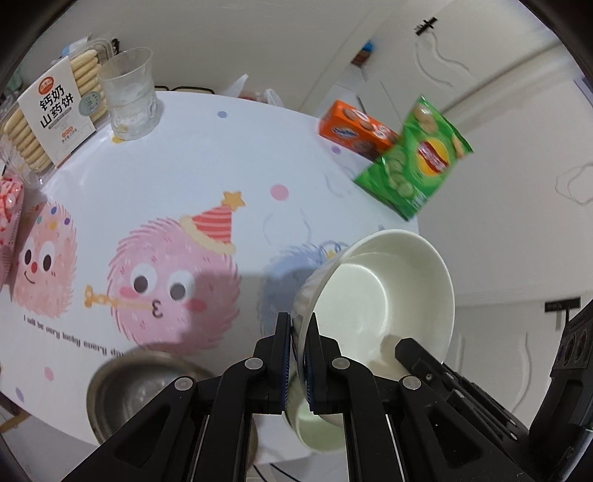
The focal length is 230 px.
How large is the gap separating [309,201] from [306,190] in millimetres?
17

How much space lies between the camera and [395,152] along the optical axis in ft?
0.94

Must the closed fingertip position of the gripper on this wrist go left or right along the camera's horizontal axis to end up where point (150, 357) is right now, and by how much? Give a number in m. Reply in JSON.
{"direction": "left", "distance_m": 0.129}

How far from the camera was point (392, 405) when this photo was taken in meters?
0.06

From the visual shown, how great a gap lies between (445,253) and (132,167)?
1.24m

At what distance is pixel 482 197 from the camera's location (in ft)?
2.56

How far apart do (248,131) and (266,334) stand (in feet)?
0.91

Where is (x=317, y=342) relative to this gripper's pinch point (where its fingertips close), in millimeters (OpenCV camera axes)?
(9, 0, -39)

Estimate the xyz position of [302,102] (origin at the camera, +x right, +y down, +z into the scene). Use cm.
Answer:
(2.3, -72.6, 87.4)

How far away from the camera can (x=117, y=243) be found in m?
0.20

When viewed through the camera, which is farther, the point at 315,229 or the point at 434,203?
the point at 434,203

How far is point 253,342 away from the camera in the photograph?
0.25 m

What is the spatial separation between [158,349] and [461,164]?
52.03 inches

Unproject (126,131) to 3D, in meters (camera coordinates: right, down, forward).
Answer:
(-0.231, -0.174, 0.206)

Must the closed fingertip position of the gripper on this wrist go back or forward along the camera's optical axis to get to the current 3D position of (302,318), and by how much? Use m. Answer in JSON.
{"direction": "back", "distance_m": 0.035}

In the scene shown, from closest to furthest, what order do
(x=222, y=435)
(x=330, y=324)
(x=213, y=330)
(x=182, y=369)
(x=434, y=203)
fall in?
(x=222, y=435) → (x=330, y=324) → (x=182, y=369) → (x=213, y=330) → (x=434, y=203)

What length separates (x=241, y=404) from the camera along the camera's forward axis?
0.190 feet

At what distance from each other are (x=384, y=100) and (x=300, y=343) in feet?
5.84

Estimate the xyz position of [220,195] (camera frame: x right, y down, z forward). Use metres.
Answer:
(-0.094, -0.080, 0.262)

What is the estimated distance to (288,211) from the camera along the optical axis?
0.957ft

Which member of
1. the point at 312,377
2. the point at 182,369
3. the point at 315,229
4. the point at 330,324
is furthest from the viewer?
the point at 315,229

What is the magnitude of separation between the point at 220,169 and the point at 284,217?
0.346ft

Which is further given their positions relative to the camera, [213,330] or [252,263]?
[252,263]

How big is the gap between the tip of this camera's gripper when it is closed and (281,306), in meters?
0.14

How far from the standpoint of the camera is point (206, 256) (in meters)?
0.24

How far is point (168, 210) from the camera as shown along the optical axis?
235 mm
